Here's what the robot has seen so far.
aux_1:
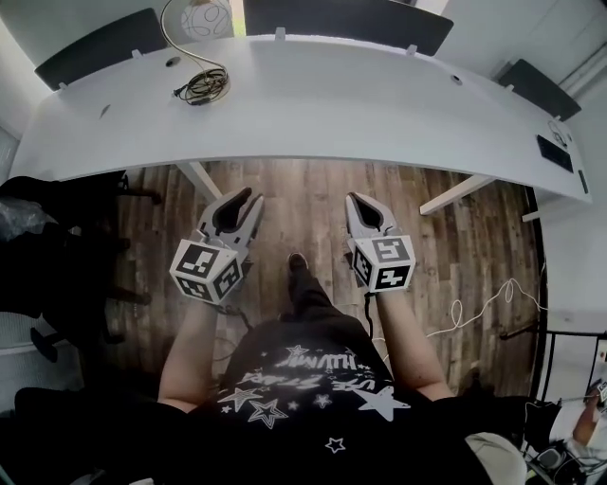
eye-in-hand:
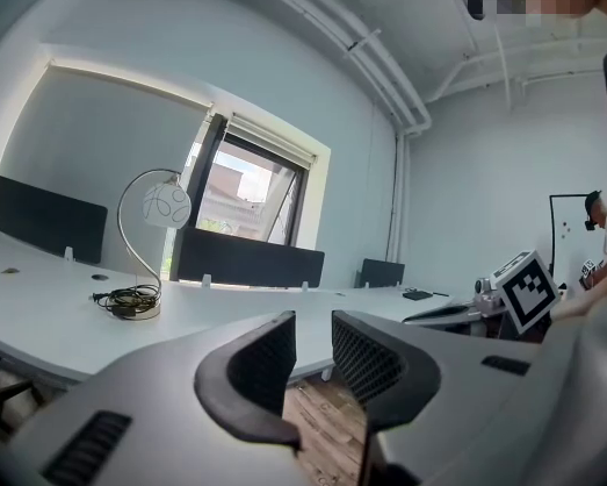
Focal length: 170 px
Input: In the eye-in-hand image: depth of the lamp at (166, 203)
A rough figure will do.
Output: Looks like 0.4 metres.
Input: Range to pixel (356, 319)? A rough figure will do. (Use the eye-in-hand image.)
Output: I'd say 0.1 metres.
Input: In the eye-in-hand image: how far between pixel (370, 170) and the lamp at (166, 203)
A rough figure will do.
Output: Close to 1.6 metres.
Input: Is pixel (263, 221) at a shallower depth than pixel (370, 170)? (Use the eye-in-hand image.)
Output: yep
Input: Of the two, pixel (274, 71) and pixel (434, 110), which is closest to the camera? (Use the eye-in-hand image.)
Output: That would be pixel (274, 71).
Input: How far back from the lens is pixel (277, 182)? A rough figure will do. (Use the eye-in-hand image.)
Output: Estimated at 1.3 metres.
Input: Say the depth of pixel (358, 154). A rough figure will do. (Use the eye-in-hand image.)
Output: It's roughly 1.4 metres from the lens.
